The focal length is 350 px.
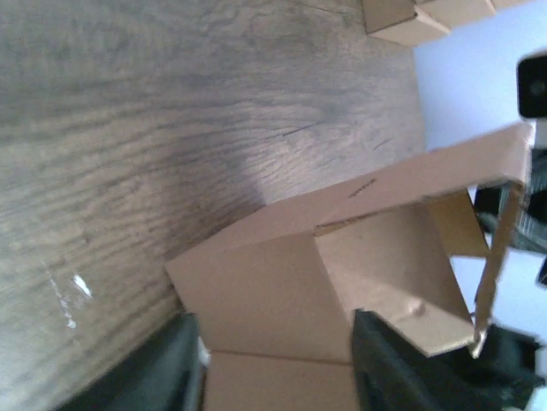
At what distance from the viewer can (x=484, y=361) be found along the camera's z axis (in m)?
0.397

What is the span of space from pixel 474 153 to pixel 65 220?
178mm

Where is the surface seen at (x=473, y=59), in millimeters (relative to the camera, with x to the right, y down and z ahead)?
(341, -249, 585)

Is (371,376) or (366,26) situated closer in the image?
(371,376)

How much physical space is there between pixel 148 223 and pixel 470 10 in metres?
0.494

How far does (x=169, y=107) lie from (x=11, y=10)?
0.266 feet

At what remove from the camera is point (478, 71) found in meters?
0.587

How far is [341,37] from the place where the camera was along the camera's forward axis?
0.384 m

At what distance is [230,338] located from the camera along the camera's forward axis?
17.8 centimetres

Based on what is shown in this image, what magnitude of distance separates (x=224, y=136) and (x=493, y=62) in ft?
1.817

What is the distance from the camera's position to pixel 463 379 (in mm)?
411

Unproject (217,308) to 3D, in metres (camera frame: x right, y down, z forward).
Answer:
(-0.029, 0.053, 0.178)

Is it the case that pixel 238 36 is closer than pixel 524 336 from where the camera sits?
Yes

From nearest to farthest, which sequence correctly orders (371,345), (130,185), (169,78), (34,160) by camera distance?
(371,345) < (34,160) < (130,185) < (169,78)

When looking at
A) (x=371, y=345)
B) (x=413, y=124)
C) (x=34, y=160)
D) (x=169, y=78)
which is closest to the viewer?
(x=371, y=345)

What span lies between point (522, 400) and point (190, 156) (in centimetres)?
44.2

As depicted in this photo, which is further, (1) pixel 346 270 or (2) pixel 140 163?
(2) pixel 140 163

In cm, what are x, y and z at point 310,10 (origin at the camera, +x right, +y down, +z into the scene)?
(3.6, -19.1, 33.6)

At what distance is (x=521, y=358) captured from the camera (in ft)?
1.289

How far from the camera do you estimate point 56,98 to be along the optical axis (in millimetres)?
158

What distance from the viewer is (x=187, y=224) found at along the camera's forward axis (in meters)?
0.213

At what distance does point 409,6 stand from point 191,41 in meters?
0.303

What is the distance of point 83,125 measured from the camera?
0.167m
